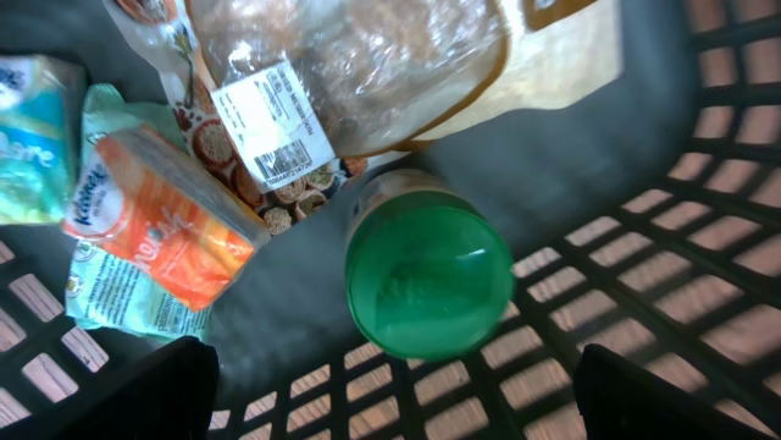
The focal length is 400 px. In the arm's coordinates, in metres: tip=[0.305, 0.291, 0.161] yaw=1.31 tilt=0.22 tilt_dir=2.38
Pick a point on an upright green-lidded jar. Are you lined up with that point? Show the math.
Upright green-lidded jar: pixel (426, 280)
Where the gripper would land: (373, 269)
Error right in the image ~ 0.020 m
Error up in the image ~ -0.004 m
Image right, in the arm's axes = (cos(yaw), sin(yaw)) = (cos(1.31), sin(1.31)) = (0.258, 0.966)
Image up, in the arm's axes = (-sin(yaw), cos(yaw)) = (-0.966, 0.258)
Move = error right * image right + error up * image up = 0.020 * (0.258, 0.966) + (-0.004) * (-0.966, 0.258) = (0.009, 0.018) m
New position = tip + move = (0.305, 0.291) + (0.009, 0.018) = (0.314, 0.309) m
Length of the move = sqrt(0.009**2 + 0.018**2) = 0.02012 m
Lined up (within 0.02 m)? 0.02012 >= 0.02, so no
